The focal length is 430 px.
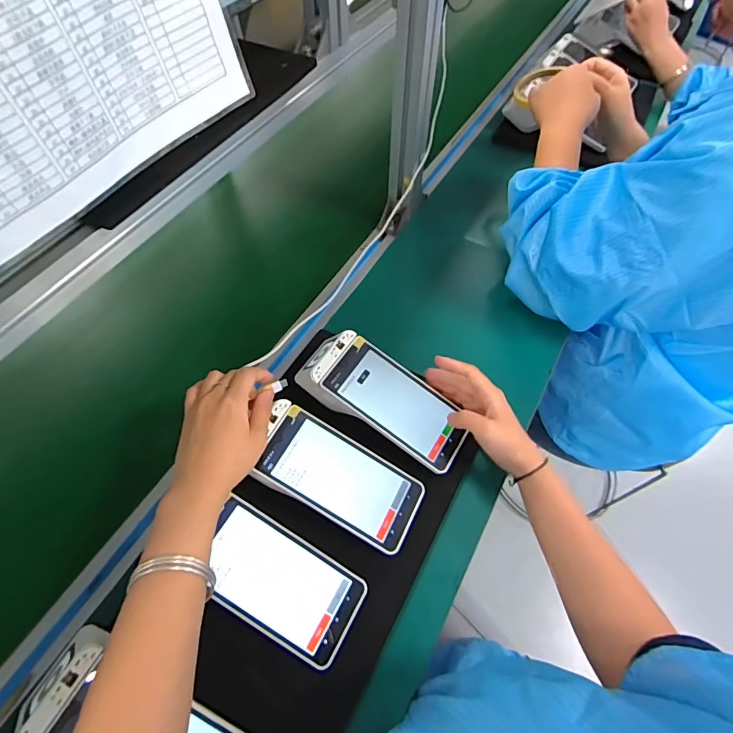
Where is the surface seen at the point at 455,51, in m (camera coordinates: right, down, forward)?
(0.382, -1.357, 1.841)

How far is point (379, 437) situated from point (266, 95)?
0.41 metres

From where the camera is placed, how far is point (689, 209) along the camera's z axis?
16.17 inches

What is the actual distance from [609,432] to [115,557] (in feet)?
2.17

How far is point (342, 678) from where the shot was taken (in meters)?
0.39

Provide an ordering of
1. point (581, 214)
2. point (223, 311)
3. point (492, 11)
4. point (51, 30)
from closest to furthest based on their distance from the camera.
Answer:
point (51, 30)
point (581, 214)
point (223, 311)
point (492, 11)

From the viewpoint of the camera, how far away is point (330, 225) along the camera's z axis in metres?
0.77

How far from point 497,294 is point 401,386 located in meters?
0.26

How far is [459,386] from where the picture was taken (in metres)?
0.50

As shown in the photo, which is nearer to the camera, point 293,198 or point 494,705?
point 494,705

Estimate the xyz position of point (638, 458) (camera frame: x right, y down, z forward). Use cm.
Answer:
(41.2, 13.9, 64.8)

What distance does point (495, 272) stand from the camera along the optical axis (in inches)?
27.14

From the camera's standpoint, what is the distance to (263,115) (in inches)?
20.86

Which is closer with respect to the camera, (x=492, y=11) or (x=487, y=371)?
(x=487, y=371)

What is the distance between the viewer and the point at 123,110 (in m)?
0.27

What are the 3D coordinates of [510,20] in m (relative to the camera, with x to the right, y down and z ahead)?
(0.662, -1.585, 1.962)

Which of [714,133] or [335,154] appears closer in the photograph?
[714,133]

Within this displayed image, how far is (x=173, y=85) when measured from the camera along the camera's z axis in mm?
287

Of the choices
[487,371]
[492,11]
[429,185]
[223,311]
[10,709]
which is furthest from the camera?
[492,11]

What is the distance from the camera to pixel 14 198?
234mm

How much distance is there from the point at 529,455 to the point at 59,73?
46.0 cm

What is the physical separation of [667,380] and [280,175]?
753 mm

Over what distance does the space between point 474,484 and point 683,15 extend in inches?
52.79
